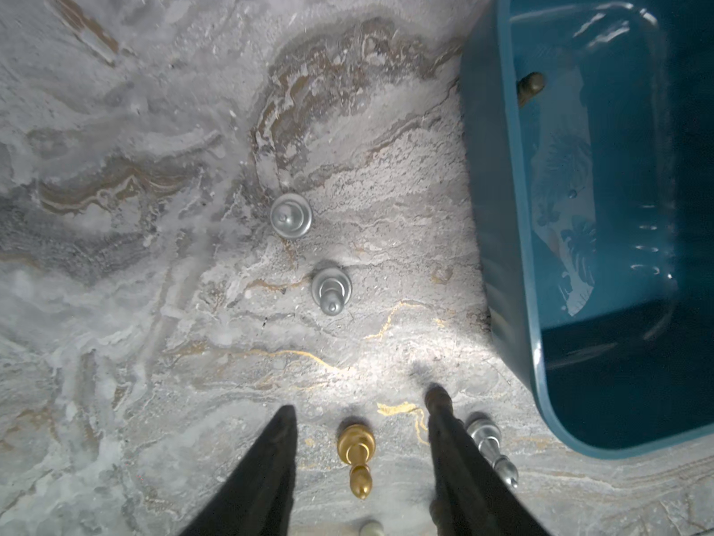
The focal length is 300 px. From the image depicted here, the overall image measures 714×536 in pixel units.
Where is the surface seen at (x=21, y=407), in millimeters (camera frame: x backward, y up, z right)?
(-185, -76, -197)

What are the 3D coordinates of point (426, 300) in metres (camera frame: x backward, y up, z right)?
(-0.197, -0.019, 0.046)

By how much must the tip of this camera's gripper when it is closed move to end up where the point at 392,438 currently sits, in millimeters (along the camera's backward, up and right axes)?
(-113, -64, 22)

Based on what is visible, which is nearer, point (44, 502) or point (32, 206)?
point (32, 206)

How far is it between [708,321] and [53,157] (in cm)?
40.3

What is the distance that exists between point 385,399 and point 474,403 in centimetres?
6.4

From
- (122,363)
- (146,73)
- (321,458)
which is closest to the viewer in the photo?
(146,73)

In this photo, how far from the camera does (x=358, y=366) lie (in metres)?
0.200

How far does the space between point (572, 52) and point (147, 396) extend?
328 millimetres

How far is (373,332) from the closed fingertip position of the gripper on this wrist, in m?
0.100

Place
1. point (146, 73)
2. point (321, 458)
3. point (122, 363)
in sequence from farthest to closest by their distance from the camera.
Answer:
point (321, 458)
point (122, 363)
point (146, 73)

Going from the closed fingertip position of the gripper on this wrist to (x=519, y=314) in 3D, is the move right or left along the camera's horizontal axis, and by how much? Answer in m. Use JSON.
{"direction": "right", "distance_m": 0.075}

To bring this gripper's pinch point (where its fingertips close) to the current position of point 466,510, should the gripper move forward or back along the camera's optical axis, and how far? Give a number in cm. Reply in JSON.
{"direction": "back", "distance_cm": 2.9}

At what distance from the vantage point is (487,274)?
0.586 ft

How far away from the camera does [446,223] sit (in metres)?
0.190

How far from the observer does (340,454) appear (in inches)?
7.76

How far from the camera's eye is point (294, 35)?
165 mm

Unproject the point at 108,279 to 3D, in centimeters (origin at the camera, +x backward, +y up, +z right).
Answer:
(-17.7, -0.6, -14.4)

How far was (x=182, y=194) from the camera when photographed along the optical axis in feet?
0.569

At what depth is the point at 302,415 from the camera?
20.2 centimetres

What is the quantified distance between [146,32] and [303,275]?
150 millimetres

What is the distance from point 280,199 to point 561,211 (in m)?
0.180

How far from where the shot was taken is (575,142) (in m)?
0.185

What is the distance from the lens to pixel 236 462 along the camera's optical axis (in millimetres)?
203

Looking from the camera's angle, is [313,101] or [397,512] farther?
[397,512]

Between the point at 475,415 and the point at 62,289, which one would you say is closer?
the point at 62,289

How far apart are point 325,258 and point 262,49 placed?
117mm
